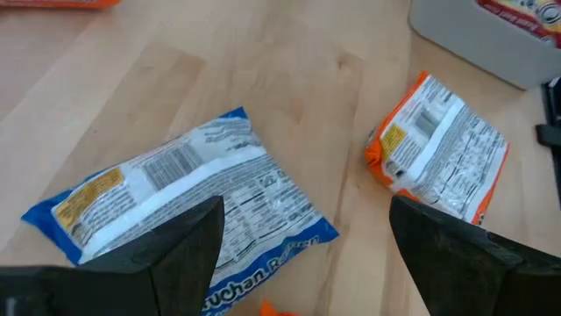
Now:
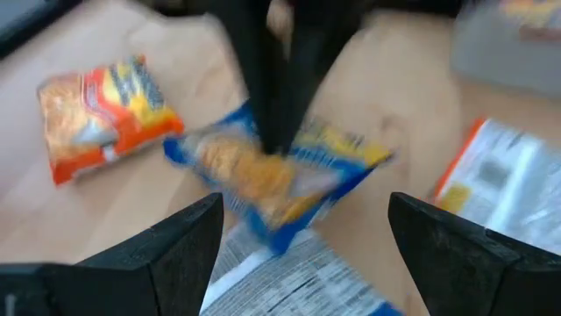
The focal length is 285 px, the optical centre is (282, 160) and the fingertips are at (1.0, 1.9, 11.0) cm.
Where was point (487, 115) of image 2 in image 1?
[430, 71]
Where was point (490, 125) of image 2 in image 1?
[430, 80]
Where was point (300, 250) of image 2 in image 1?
[249, 167]
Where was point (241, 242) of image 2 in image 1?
[189, 154]
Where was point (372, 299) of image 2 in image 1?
[312, 215]
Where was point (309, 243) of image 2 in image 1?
[259, 161]
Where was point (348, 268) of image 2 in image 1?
[292, 187]
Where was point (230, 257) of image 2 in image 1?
[176, 167]
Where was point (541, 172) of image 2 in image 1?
[460, 127]
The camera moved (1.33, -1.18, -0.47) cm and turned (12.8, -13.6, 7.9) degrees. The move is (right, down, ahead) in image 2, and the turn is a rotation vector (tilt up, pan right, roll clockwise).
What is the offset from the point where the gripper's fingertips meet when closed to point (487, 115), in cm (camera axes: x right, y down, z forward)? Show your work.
Same point in image 1: (430, 71)
Lens distortion: small, but there's too little parallax to triangulate reliably
Estimated depth: about 28.1 cm
Right of the camera: about 20.5 cm
Down from the camera: about -4.5 cm
Offset = (right, down, depth) - fingertips = (20.5, -4.5, 28.1) - (1.0, 1.9, 11.0) = (19.5, -6.4, 17.1) cm
Between the fingers? no
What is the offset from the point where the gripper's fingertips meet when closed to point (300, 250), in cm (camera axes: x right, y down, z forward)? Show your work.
Same point in image 1: (249, 167)
Lens distortion: small
With the camera's turn undone = (249, 167) rotated by (-12.8, 13.6, -7.9) degrees = (323, 232)
Parallax in x = 323 - 300 = 23 px
Pixels from centre = 323 - 282 = 41 px
Depth = (focal length * move right - pixels from centre * move ahead) / parallax = (285 * 1.33 - 41 * (-0.47)) / 23 = (379.05 - (-19.27)) / 23 = 398.32 / 23 = 17.3 cm
Right of the camera = (x - centre x) * depth / focal length = (300 - 282) * 17.3 / 285 = 1.1 cm
Down from the camera = (y - centre y) * depth / focal length = (250 - 160) * 17.3 / 285 = 5.5 cm
Offset = (right, down, depth) - fingertips = (1.1, 5.5, 17.3) - (1.0, 1.9, 11.0) = (0.1, 3.6, 6.3) cm
Between the fingers? no
